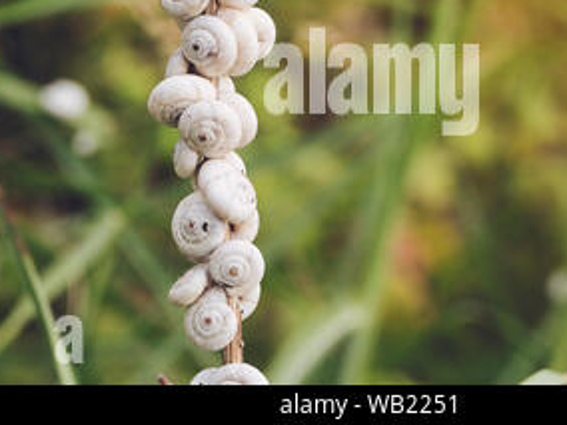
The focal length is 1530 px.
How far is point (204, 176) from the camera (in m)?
0.308
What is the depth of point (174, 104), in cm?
31.1
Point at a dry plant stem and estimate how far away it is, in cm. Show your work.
Location: (238, 338)
Endpoints: (234, 296), (234, 362)
Apparent size = 362 - 296 = 66 px
Actual size ≈ 1.4 cm
Distance from the camera = focal length * actual size / apparent size = 1530 * 1.4 / 66 = 32.5 cm
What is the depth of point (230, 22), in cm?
31.5
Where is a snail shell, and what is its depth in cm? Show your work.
Location: (230, 376)
Endpoints: (190, 382), (264, 376)
Apparent size = sqrt((264 - 190)^2 + (382 - 376)^2) = 74 px
Actual size ≈ 1.5 cm
Distance from the camera = focal length * actual size / apparent size = 1530 * 1.5 / 74 = 31.0 cm
